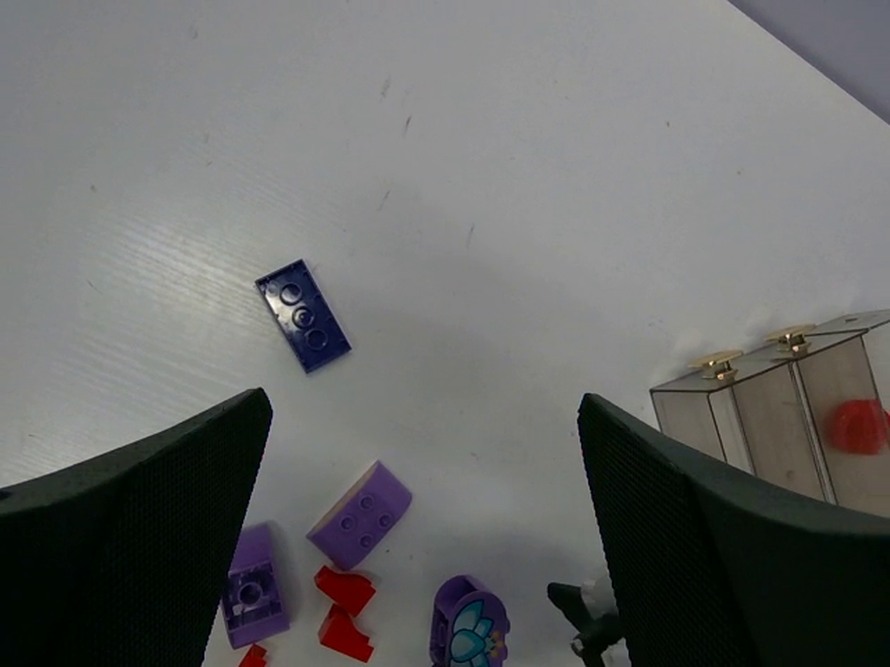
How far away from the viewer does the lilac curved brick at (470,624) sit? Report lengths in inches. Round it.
around 13 inches
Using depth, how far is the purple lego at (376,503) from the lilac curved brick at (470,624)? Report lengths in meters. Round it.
around 0.09 meters
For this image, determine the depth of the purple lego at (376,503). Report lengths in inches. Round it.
around 13 inches
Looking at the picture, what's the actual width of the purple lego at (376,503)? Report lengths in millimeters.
around 34 millimeters
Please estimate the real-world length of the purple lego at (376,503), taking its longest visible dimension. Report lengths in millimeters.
around 59 millimeters
